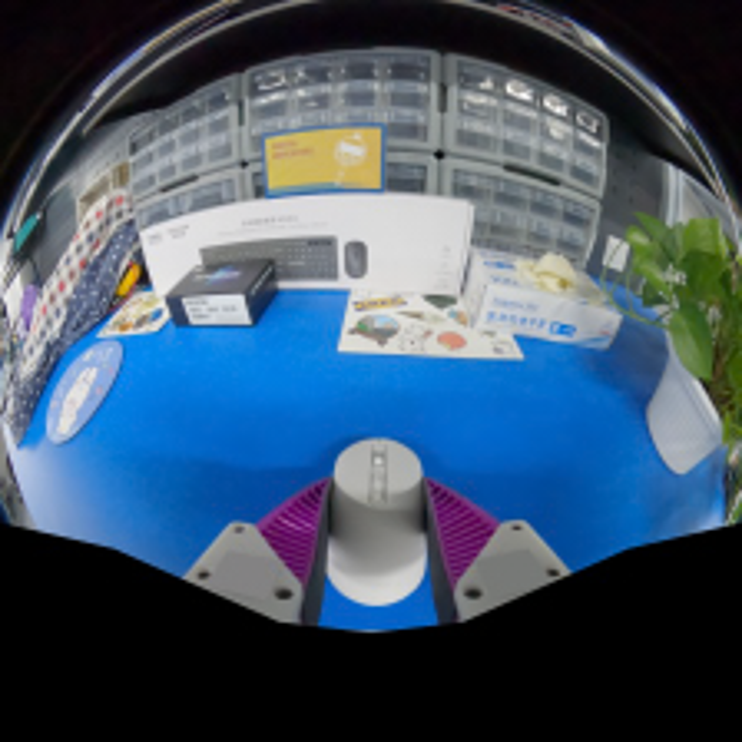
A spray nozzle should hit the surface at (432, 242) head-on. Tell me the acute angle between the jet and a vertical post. ~89°.
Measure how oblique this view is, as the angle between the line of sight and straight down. ~46°.
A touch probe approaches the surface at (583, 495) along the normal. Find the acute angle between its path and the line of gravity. ~0°.
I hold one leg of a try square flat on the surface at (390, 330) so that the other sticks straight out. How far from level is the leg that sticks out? ~89°.
